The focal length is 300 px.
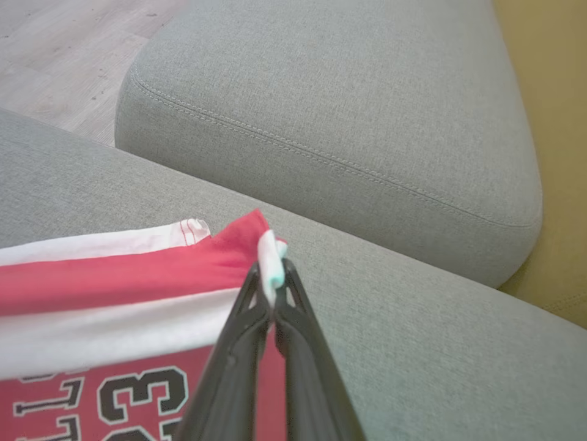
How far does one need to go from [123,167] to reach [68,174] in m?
0.038

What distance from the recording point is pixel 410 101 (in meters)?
0.380

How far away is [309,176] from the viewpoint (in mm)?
349

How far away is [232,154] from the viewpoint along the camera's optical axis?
0.347m

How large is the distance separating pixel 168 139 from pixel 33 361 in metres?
0.284

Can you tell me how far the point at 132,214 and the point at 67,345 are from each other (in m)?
0.093

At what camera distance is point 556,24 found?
0.575 metres

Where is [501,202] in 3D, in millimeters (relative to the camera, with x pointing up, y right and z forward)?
(19, 232, 356)

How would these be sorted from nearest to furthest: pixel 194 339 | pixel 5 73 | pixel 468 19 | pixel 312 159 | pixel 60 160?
pixel 194 339 → pixel 60 160 → pixel 312 159 → pixel 468 19 → pixel 5 73

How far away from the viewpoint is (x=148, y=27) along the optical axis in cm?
99.8

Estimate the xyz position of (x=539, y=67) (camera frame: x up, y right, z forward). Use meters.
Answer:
(0.270, 0.433, 0.570)

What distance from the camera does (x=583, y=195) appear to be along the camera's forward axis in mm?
379

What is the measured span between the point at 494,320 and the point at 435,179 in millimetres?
166

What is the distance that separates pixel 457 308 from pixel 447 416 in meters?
0.079

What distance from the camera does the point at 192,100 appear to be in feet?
1.098

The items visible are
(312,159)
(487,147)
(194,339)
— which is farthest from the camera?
(487,147)

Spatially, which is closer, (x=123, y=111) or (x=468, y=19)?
(x=123, y=111)

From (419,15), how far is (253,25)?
0.289m

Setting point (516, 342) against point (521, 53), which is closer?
point (516, 342)

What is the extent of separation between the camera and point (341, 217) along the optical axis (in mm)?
364

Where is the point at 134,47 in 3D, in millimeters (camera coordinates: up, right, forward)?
(532, -490, 920)

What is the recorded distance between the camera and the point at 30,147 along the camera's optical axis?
0.210 metres
